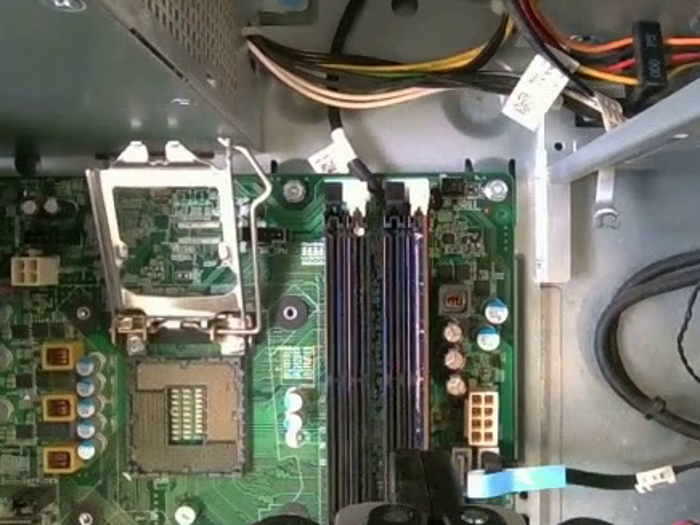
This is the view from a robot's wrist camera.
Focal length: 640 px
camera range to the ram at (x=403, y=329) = 219 mm
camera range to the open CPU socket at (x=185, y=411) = 228 mm
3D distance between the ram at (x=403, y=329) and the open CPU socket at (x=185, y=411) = 83 mm
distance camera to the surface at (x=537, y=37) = 181 mm
